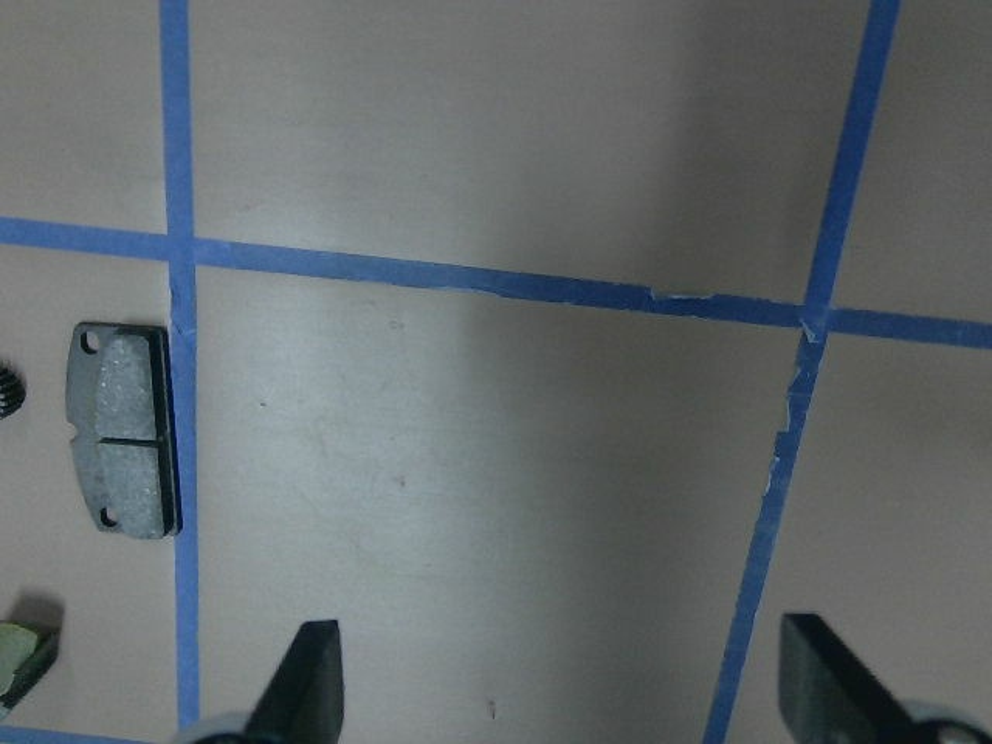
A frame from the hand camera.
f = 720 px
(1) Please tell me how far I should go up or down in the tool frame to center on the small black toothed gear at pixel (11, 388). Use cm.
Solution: up by 3.8
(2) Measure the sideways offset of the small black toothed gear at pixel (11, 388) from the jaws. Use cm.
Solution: left by 20.6
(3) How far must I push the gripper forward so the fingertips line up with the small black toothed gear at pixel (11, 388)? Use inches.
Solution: 4.9
